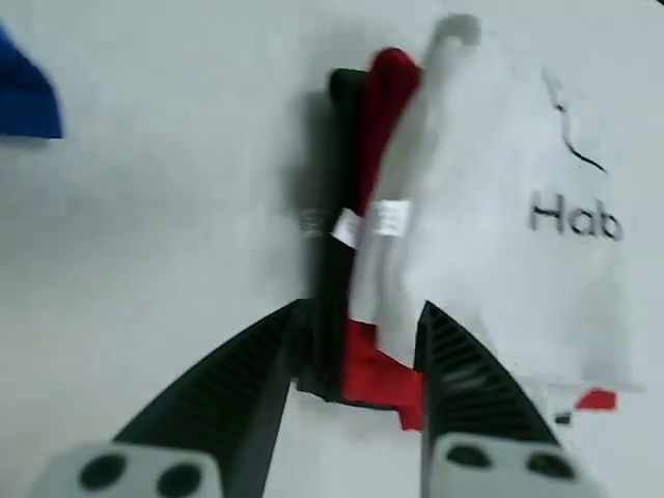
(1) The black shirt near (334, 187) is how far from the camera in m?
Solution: 0.223 m
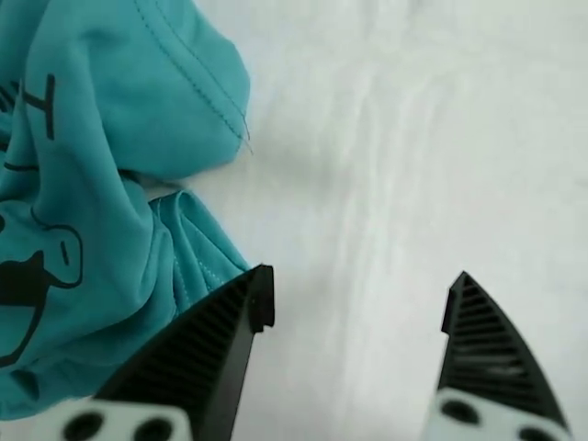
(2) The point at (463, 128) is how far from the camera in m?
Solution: 0.156 m
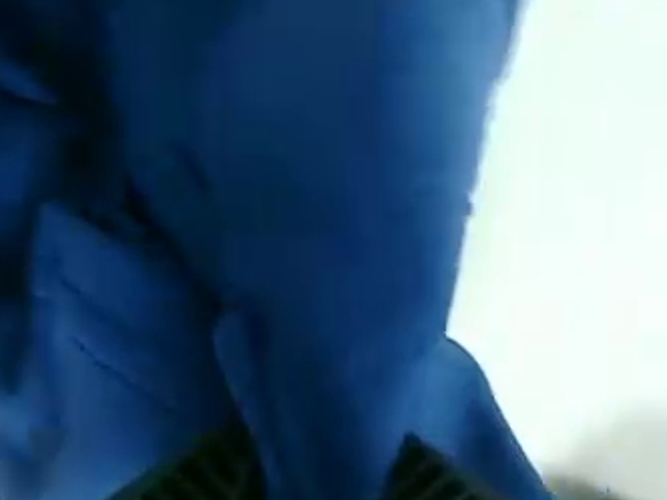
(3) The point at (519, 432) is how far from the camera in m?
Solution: 0.252 m
